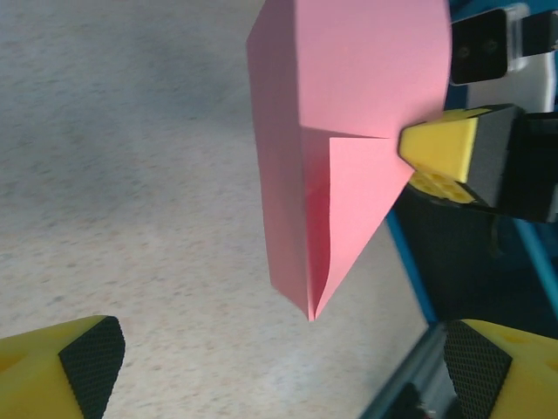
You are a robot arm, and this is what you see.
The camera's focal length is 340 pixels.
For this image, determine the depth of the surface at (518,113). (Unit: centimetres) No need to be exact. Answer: 20 centimetres
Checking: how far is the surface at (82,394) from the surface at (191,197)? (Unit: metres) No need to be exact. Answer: 0.30 metres
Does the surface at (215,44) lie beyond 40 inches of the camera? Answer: no
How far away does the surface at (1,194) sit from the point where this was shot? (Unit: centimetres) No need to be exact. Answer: 25 centimetres
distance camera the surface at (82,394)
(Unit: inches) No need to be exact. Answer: 3 inches
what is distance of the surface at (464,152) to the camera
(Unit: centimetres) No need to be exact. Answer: 18 centimetres
